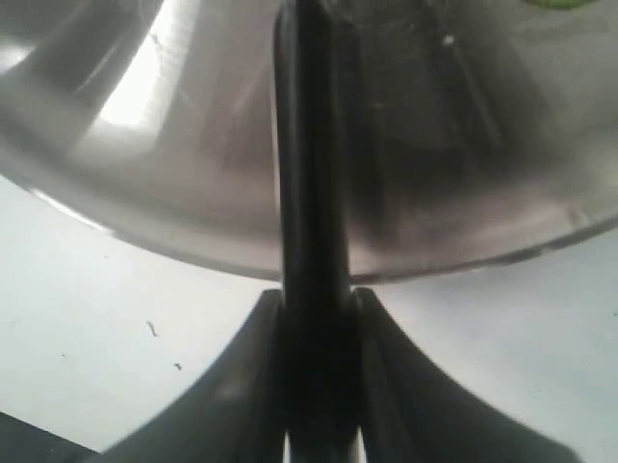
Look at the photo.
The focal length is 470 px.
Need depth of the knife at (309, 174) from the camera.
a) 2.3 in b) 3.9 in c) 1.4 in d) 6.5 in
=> b)
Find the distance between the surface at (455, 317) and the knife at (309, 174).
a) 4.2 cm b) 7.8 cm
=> b)
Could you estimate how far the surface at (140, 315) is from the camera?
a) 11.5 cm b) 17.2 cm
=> b)
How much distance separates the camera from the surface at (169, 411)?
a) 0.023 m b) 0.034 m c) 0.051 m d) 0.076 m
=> d)
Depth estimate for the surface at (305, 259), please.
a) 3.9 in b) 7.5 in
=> a)
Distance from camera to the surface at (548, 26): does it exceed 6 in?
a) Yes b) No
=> b)
